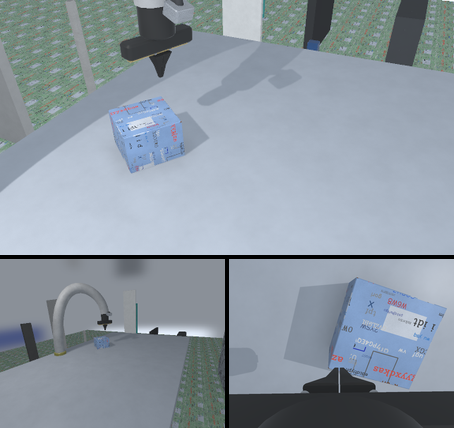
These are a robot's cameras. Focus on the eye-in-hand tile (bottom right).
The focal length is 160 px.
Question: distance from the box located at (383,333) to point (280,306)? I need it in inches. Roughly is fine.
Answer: ~6 inches

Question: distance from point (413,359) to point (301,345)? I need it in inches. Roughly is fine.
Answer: ~7 inches

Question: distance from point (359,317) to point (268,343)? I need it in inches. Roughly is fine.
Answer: ~7 inches

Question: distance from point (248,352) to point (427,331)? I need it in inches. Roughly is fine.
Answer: ~11 inches

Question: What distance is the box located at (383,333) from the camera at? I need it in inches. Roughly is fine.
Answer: ~7 inches

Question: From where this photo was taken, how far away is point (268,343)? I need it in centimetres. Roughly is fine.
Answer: ~27 centimetres

